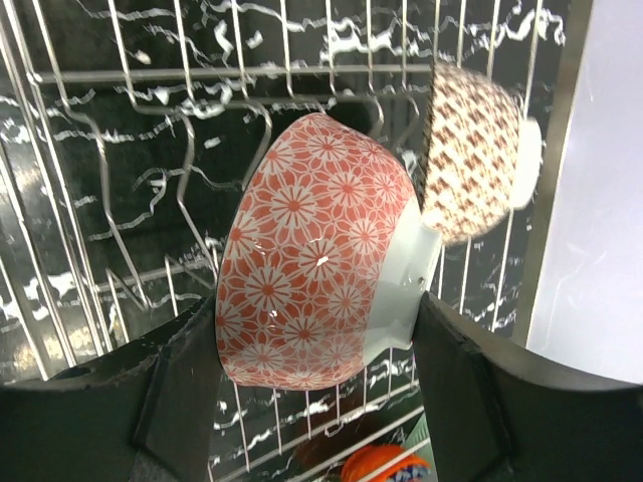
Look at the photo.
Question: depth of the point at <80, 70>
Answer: around 0.205 m

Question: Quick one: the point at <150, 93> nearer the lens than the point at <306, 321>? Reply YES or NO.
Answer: NO

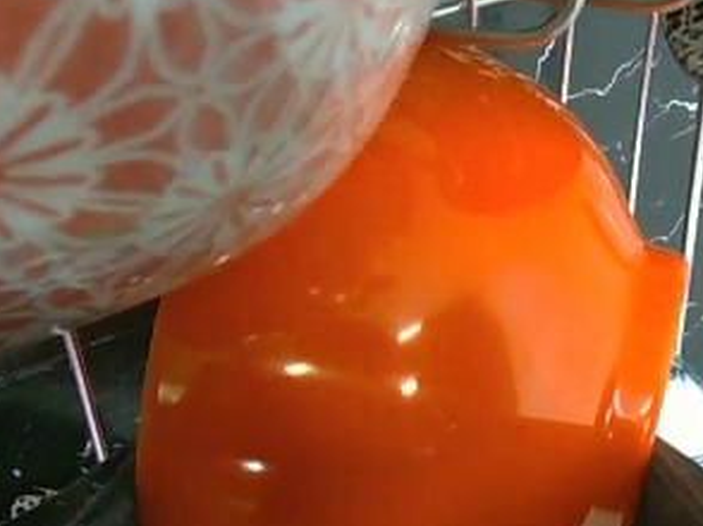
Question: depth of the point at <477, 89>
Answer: around 0.126 m

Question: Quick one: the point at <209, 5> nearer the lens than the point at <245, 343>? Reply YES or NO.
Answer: YES

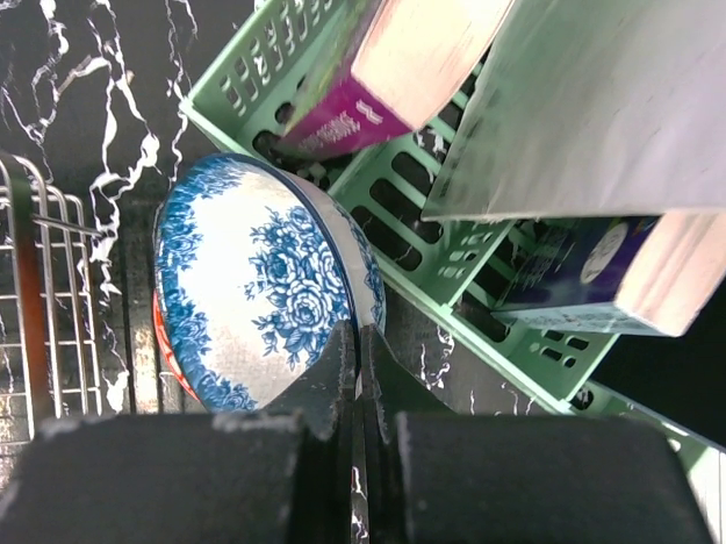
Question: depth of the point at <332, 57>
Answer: around 0.172 m

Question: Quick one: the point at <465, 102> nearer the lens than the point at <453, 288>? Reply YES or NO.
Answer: NO

